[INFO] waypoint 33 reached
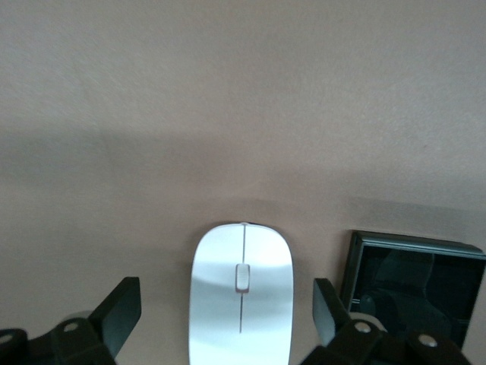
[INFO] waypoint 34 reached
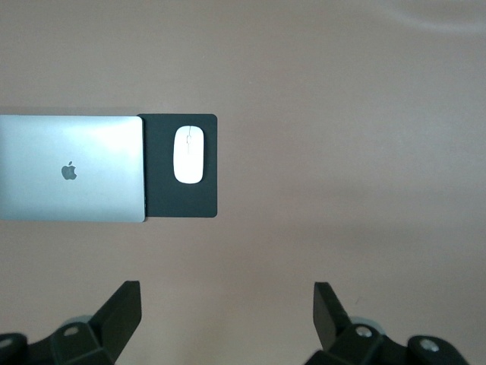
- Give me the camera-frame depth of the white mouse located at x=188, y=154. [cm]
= 57.6
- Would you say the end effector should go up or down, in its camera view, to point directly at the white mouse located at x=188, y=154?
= up
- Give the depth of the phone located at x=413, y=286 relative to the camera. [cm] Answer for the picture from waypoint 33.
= 16.7
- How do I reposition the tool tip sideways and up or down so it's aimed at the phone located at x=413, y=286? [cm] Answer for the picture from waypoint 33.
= 10.7 right; 0.4 up
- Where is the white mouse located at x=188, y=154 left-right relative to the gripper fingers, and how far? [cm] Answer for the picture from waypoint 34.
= 10.1 left
